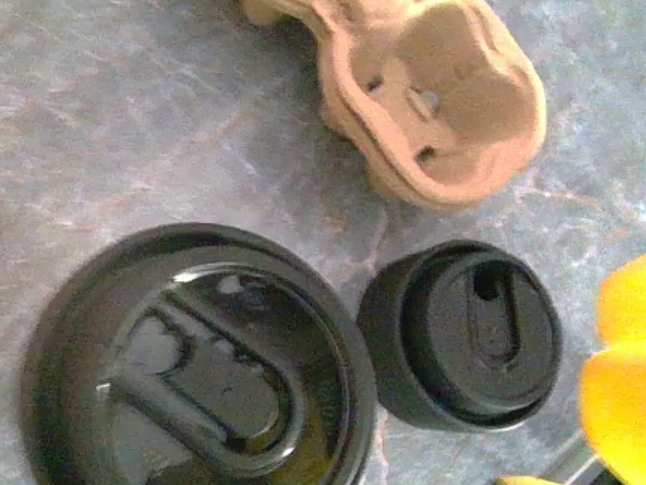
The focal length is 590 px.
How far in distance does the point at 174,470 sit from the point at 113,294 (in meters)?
0.040

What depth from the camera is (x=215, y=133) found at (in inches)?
11.11

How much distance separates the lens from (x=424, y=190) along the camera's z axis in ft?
0.861

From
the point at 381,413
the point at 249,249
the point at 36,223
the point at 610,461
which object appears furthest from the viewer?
the point at 381,413

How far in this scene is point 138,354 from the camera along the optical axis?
0.122m

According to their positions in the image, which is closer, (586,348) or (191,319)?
(191,319)

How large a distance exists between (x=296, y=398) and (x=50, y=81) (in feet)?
0.637

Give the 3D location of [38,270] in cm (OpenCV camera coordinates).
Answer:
(-11.6, 1.1, 22.9)

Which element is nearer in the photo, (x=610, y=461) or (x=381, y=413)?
(x=610, y=461)

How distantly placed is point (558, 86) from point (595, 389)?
0.346 metres

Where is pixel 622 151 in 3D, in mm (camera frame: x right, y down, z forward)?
(197, -59, 419)

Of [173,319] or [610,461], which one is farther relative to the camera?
[173,319]

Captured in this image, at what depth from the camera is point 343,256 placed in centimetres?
29.8

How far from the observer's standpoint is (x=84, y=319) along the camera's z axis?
0.400ft

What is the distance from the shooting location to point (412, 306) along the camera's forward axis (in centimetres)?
26.5

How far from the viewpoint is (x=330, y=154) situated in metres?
0.310

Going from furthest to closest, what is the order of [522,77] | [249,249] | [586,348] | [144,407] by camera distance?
[586,348]
[522,77]
[249,249]
[144,407]

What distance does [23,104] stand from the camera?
243mm

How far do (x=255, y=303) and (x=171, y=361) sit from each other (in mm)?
25

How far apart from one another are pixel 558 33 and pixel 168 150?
0.285m

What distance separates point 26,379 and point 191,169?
0.162 m

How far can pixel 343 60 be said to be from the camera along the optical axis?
261 mm

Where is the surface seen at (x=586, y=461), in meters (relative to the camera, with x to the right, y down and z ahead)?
(0.148, 0.124, 0.339)
